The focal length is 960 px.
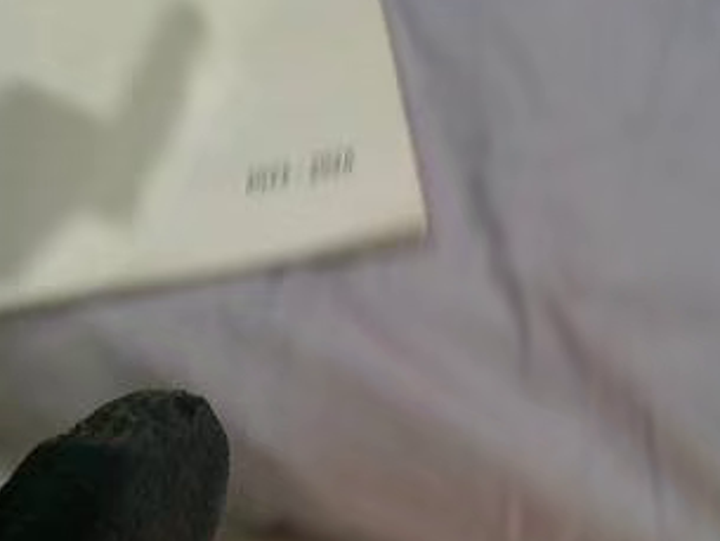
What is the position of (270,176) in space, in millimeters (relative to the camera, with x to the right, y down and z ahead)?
(-29, -31, 326)

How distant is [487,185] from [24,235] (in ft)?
0.50

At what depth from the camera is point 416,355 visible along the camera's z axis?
12.41 inches

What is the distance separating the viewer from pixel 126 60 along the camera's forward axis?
1.125 ft

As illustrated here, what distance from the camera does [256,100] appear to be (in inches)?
13.16

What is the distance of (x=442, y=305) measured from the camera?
31.5 centimetres

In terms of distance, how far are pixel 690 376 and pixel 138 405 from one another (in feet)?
0.80

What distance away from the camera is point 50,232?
12.90 inches

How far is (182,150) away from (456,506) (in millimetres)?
155

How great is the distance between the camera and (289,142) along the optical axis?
329mm

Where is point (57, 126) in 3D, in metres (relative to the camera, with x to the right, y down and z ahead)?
(-0.101, -0.048, 0.338)

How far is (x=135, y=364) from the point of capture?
33.2cm

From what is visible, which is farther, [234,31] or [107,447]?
[234,31]

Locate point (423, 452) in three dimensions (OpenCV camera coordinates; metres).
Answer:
(0.022, 0.062, 0.324)

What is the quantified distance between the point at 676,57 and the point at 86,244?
208 mm

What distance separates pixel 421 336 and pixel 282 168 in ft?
0.24

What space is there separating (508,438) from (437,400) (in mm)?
27

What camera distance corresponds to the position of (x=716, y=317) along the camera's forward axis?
303mm

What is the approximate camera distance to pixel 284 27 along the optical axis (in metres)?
0.34

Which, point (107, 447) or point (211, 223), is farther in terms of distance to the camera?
point (211, 223)

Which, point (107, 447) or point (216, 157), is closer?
point (107, 447)
